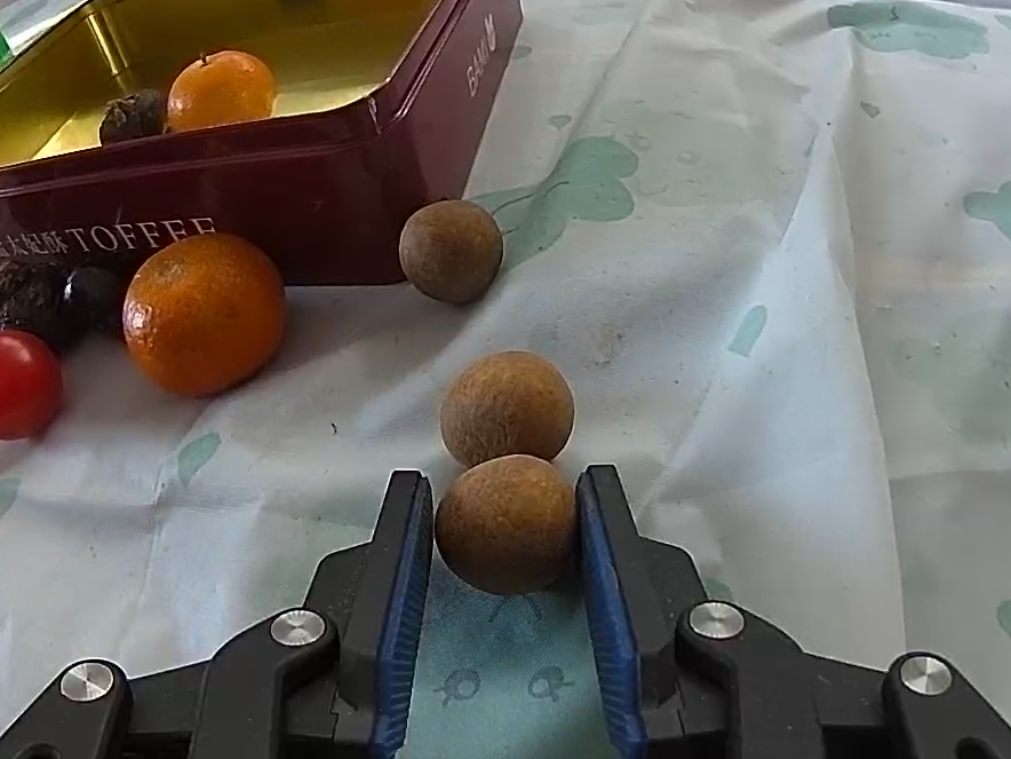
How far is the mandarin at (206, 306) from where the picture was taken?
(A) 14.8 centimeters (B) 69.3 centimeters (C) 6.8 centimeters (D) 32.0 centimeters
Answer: (A) 14.8 centimeters
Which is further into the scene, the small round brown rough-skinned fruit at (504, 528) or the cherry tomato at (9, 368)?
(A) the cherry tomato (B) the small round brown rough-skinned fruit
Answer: (A) the cherry tomato
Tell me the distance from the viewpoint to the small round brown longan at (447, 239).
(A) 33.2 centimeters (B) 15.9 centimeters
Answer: (B) 15.9 centimeters
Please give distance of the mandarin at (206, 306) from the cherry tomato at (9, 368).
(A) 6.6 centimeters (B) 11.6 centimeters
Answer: (A) 6.6 centimeters
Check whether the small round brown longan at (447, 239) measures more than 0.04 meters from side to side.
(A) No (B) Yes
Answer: (A) No
